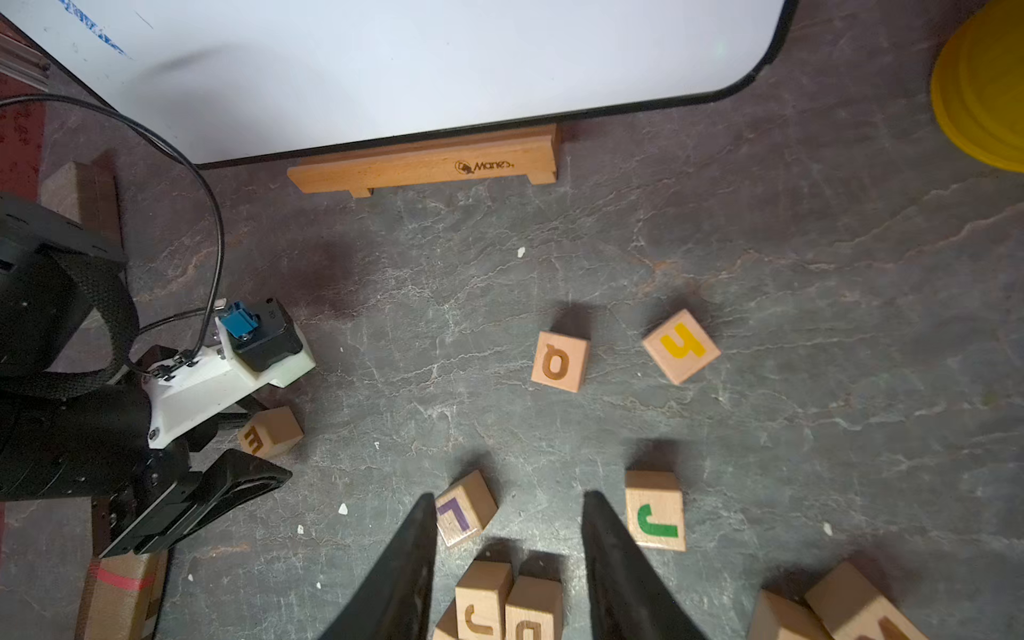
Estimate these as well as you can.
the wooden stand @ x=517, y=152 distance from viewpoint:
8.1 in
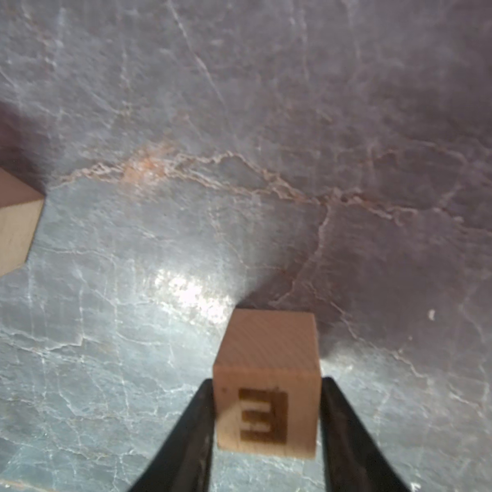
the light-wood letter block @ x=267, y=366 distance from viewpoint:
3.1 in
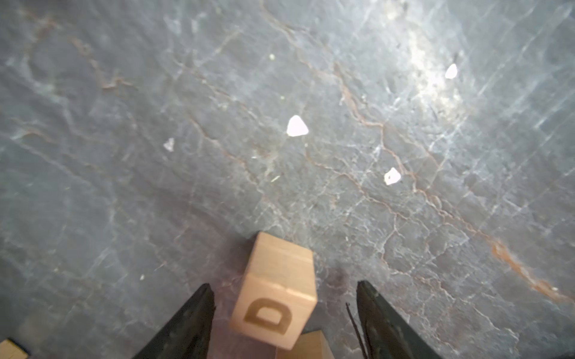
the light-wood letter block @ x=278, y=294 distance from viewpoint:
3.2 in
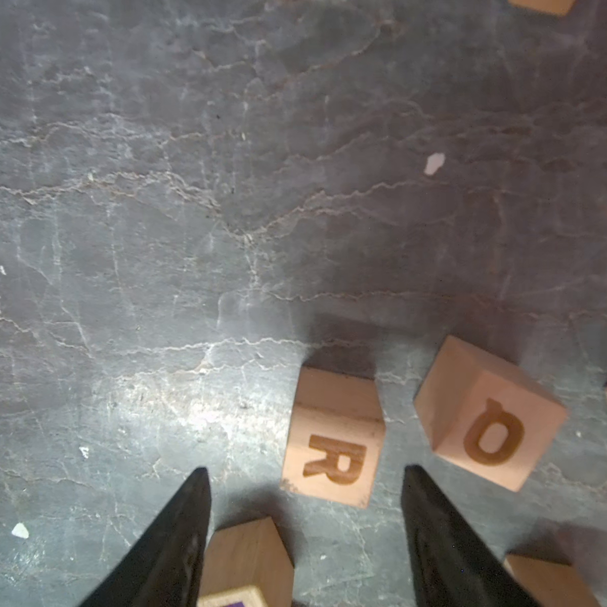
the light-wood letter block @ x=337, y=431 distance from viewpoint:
4.3 in
